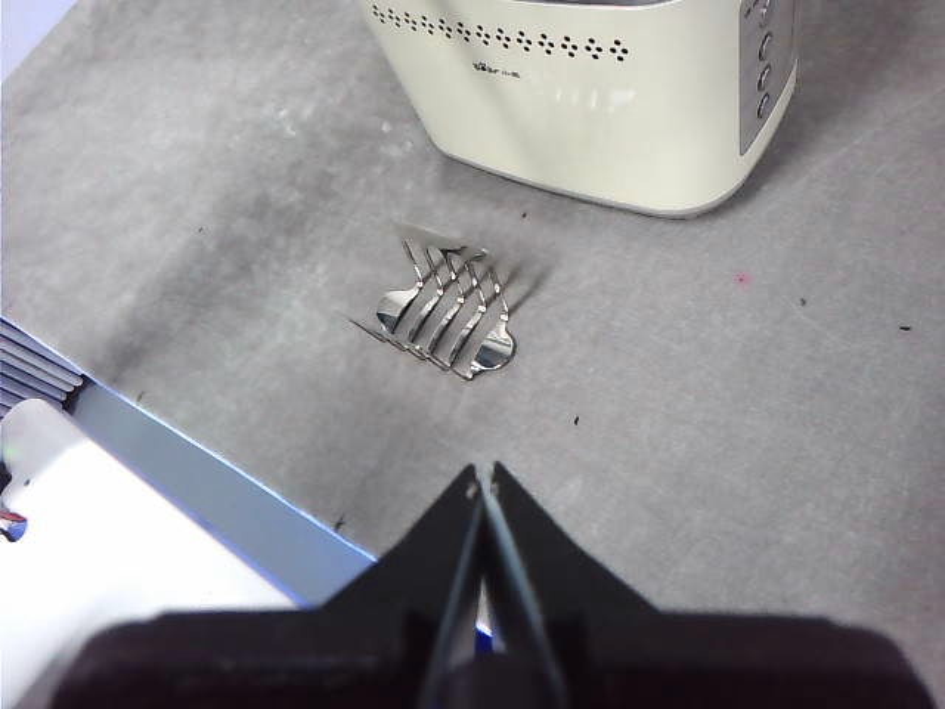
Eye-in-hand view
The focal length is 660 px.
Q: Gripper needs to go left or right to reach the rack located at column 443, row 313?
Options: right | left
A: left
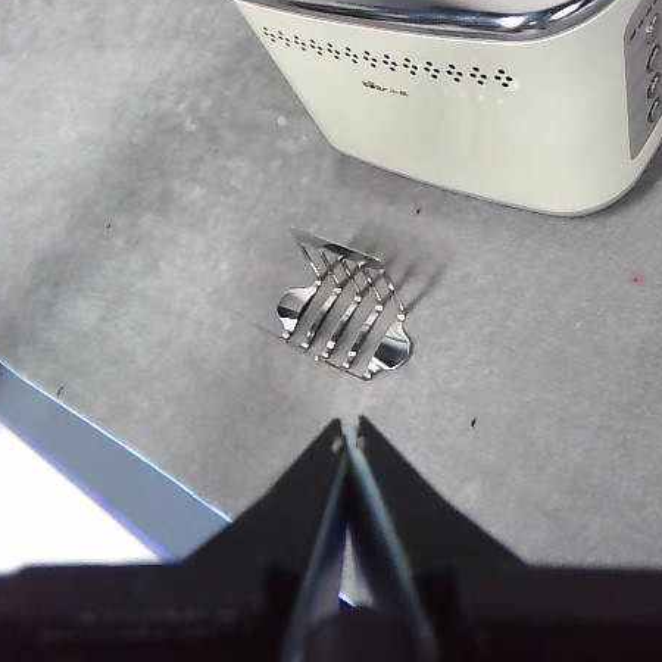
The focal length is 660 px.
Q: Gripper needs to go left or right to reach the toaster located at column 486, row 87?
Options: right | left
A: right
